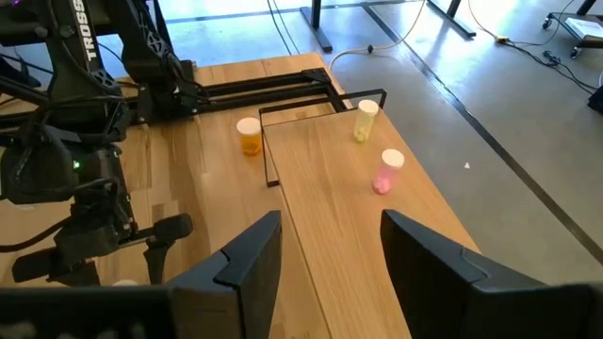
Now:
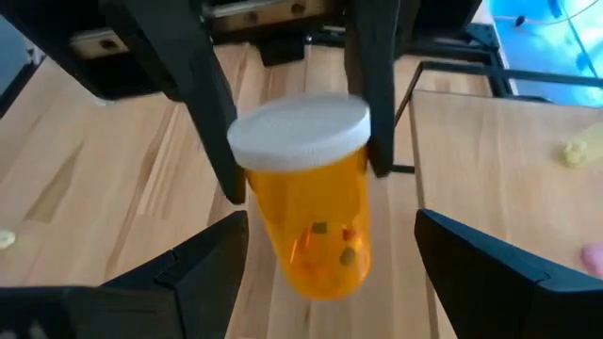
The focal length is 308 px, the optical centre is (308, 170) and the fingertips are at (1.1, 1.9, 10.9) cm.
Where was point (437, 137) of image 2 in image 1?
[283, 151]
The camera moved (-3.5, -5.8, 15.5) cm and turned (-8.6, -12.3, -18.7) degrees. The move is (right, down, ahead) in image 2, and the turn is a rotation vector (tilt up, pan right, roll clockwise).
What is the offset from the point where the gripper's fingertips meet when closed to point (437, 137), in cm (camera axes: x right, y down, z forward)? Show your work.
In image 1: (283, 151)
Lens distortion: small
Corrected for the turn = (283, 151) rotated by (8.6, 12.3, 18.7) degrees = (364, 108)
Parallax in x = 364 - 437 = -73 px
Pixels from centre = 364 - 308 = 56 px
Depth = (focal length * move right - pixels from centre * move ahead) / parallax = (308 * (-3.5) - 56 * 15.5) / (-73) = (-1078 - 868) / (-73) = -1946 / (-73) = 26.7 cm
Right of the camera = (x - centre x) * depth / focal length = (437 - 308) * 26.7 / 308 = 11.2 cm
Down from the camera = (y - centre y) * depth / focal length = (137 - 170) * 26.7 / 308 = -2.9 cm
From the fingertips = (right, down, depth) - fingertips = (11.2, -2.9, 26.7) - (1.1, 1.9, 10.9) = (10.1, -4.8, 15.8) cm
Between the fingers? no
